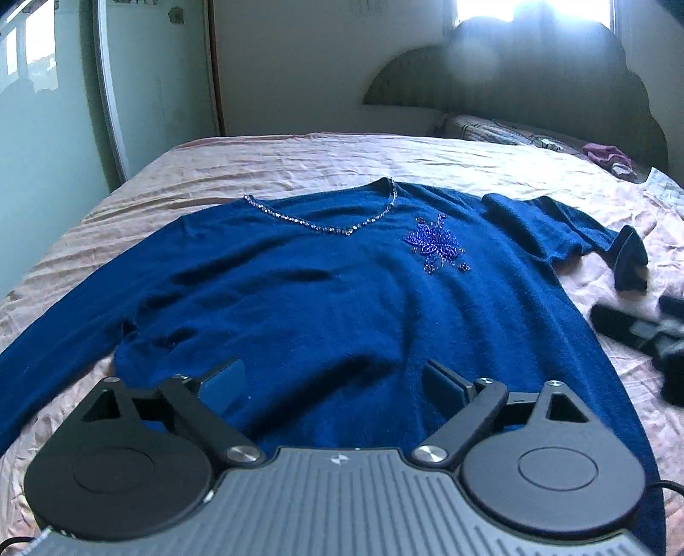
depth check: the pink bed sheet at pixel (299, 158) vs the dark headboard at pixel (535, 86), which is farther The dark headboard
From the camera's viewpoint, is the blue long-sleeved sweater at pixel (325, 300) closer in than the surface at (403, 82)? Yes
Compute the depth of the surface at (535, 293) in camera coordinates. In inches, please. 9.5 inches
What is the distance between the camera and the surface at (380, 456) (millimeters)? 62 millimeters
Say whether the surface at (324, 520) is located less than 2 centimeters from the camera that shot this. No
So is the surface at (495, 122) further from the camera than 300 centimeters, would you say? No
